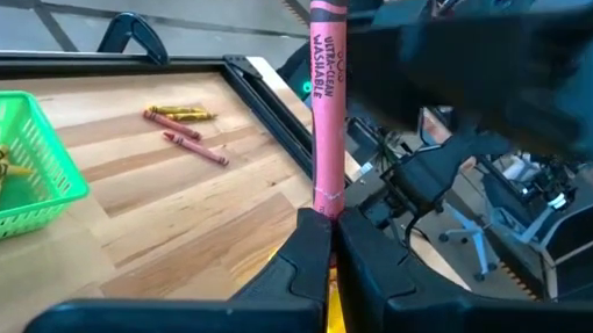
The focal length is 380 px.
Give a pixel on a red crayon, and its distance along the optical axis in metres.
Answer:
(327,78), 0.090 metres

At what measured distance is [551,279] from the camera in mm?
3737

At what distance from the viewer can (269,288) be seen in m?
0.06

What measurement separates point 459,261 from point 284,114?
8.942 ft

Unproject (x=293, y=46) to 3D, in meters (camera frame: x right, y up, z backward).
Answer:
(-0.028, 1.208, -3.776)

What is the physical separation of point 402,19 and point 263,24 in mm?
3735

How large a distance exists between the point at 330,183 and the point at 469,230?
3444 mm

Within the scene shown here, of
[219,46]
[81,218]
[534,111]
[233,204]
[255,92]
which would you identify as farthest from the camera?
[219,46]

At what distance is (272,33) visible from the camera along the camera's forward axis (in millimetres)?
3654

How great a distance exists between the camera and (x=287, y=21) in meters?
4.21

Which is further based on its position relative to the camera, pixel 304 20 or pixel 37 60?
pixel 304 20

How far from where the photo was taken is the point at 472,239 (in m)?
3.26

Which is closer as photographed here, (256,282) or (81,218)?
(256,282)

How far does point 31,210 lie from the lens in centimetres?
26.3

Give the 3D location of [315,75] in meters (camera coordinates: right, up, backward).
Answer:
(0.005, 0.022, -0.091)

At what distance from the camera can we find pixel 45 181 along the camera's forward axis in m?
0.31

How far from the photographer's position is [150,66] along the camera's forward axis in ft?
1.73

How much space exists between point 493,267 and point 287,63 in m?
2.47
